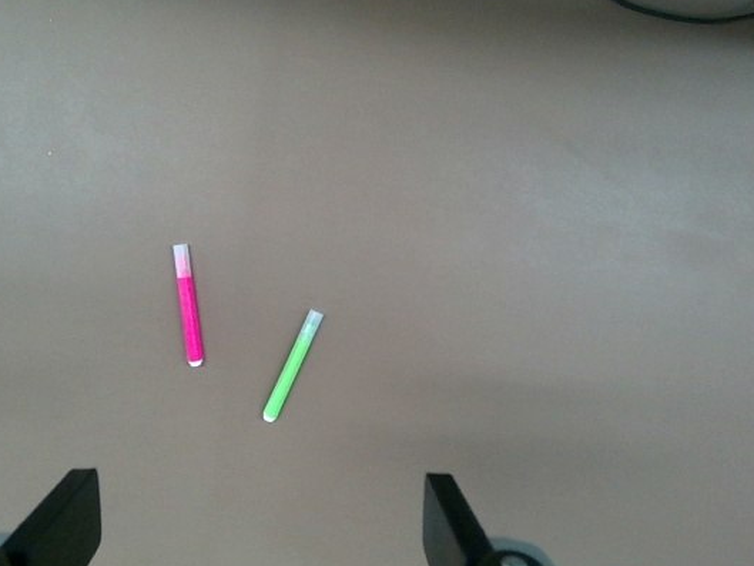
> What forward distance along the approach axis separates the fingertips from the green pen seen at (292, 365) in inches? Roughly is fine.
Projected onto the approach axis, the distance from the fingertips to the green pen seen at (292, 365) comes to 17 inches.
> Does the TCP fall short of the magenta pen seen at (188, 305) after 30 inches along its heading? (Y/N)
N
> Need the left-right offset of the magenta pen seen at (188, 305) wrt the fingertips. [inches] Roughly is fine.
The lateral shift required before the jaws line up with the magenta pen seen at (188, 305) is 4 inches left.
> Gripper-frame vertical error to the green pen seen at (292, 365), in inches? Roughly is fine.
The up/down move of the end effector in its own frame that lines it up with the green pen seen at (292, 365) is 3 inches down.
